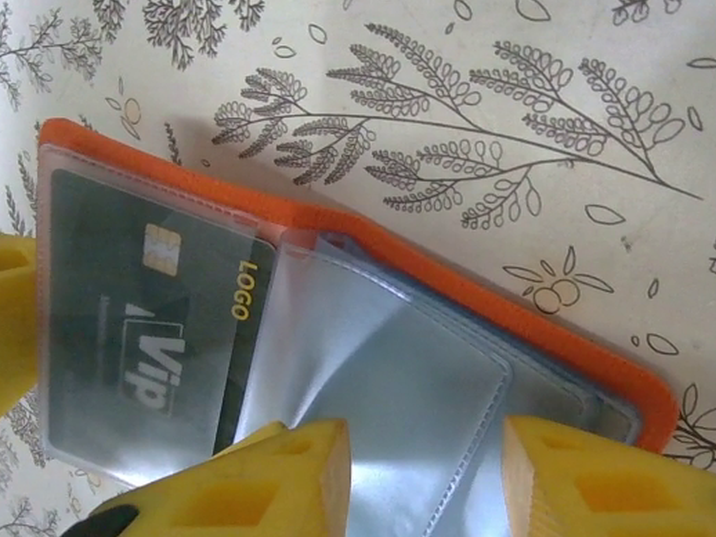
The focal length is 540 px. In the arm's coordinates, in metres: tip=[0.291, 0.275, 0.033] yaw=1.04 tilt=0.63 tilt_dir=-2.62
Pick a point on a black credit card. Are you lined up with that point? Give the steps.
Black credit card: at (159, 287)
Where the gripper would land if lowered vertically: (442, 430)
Gap right in the image ≈ -0.062 m
Gap up in the image ≈ 0.023 m
Image right, in the arm's axes = (cos(yaw), sin(yaw)) = (cos(1.04), sin(1.04)) = (0.506, 0.862)
Image up, in the arm's axes = (-sin(yaw), cos(yaw)) = (-0.862, 0.506)
Move = gap right × image right + gap up × image up = -0.062 × (0.506, 0.862) + 0.023 × (-0.862, 0.506) = (-0.051, -0.042) m
New position = tip + move = (0.291, 0.275) + (-0.051, -0.042) = (0.240, 0.233) m
Length of the move = √((-0.051)² + (-0.042)²) = 0.066 m
Lined up (within 0.02 m)? 0.066 ≥ 0.02, so no
